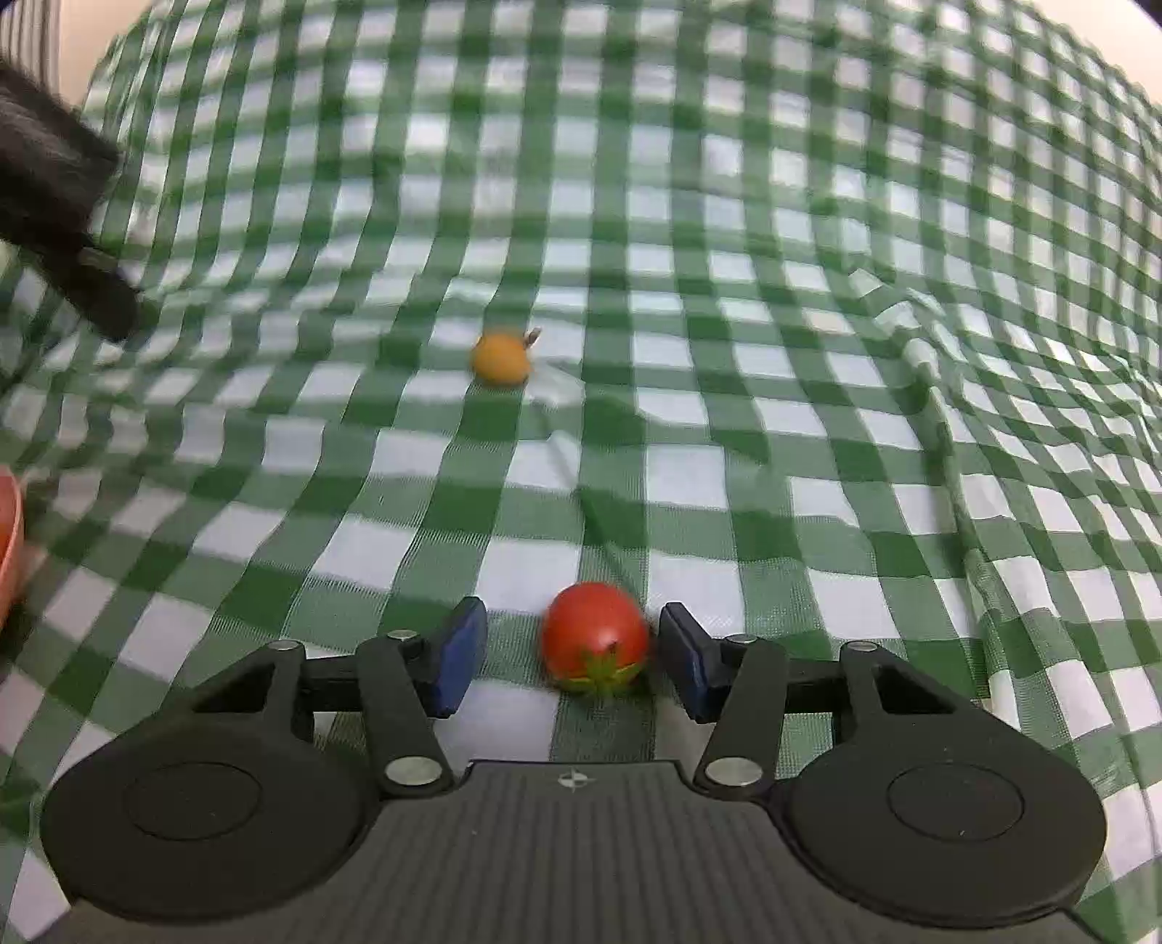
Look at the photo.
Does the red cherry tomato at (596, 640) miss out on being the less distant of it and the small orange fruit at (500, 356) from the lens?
no

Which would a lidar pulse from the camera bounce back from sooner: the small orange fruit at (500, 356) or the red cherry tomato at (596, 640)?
the red cherry tomato

